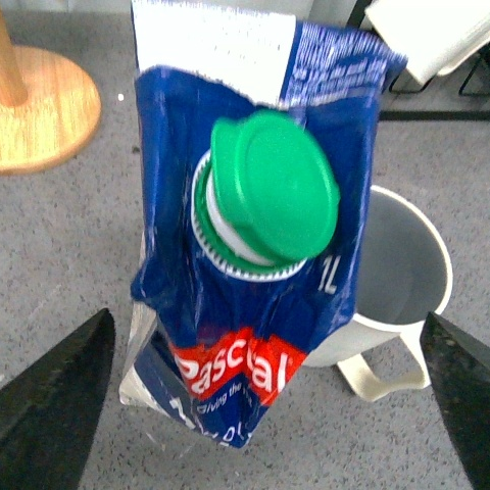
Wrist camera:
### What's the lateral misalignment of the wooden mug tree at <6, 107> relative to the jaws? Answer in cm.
About 17.8 centimeters to the left.

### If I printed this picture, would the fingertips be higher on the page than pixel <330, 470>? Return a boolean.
True.

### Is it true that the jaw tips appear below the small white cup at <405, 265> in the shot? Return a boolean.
True.

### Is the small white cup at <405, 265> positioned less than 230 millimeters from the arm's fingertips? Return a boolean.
true

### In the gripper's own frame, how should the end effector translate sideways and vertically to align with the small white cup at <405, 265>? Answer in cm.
Shift 9.4 centimeters to the right and 5.5 centimeters down.

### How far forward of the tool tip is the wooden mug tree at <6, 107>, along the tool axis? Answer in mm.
Approx. 248 millimeters.

